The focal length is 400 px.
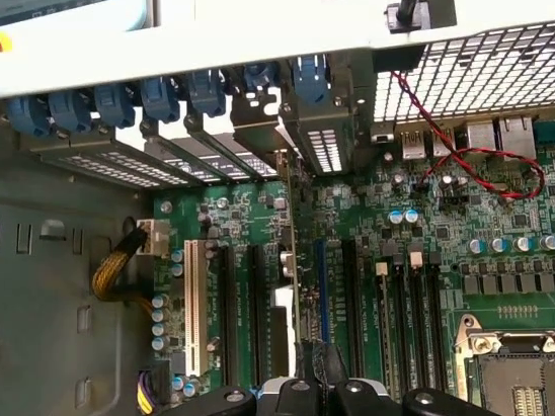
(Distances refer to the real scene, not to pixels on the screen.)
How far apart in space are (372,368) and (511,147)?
0.152 m

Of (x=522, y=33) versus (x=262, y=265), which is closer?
(x=522, y=33)

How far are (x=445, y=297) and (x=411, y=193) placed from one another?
66 mm

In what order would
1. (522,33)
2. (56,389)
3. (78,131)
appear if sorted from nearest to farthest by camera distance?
1. (522,33)
2. (78,131)
3. (56,389)

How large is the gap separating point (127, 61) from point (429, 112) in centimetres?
15.6

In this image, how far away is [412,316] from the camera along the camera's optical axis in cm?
24.0

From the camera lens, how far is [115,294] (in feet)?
0.765

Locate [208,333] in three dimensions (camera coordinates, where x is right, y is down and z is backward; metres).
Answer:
(-0.046, 0.083, -0.265)

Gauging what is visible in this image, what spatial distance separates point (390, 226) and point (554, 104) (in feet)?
0.364

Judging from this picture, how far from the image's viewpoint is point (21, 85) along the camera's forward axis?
5.35 inches

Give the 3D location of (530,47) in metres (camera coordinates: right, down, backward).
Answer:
(0.096, -0.062, -0.148)

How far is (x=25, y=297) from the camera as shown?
0.604 ft

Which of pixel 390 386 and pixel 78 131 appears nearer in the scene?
pixel 78 131

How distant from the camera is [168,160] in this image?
21.6cm

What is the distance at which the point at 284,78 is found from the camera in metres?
0.157

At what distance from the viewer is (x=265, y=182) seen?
0.890 ft

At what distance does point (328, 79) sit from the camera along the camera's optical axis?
15.0 cm

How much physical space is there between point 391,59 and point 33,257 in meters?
0.180

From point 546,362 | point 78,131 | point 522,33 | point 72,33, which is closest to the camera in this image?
point 522,33

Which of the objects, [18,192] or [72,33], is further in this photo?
[72,33]

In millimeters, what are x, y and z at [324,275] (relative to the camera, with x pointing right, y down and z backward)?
(30, 43, -253)

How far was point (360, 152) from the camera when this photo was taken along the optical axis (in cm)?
24.7

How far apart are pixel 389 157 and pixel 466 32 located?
13.7 cm
